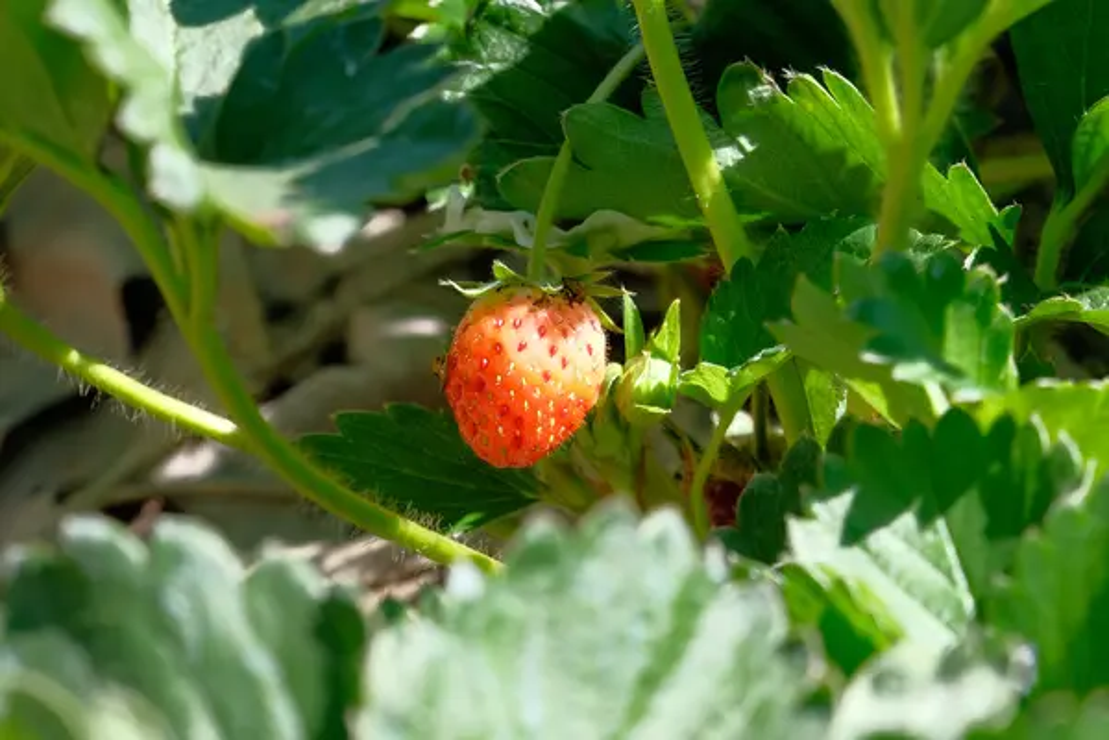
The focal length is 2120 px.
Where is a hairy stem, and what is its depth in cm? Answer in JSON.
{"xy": [278, 443], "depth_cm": 30.2}
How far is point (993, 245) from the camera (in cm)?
34.0
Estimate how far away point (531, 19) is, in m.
0.377
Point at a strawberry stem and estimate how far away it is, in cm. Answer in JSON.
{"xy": [568, 161], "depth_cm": 34.2}
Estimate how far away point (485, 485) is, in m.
0.386
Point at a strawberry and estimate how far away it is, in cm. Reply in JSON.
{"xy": [524, 372], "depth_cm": 34.4}
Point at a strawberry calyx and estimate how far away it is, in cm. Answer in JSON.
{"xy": [560, 287], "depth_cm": 35.4}
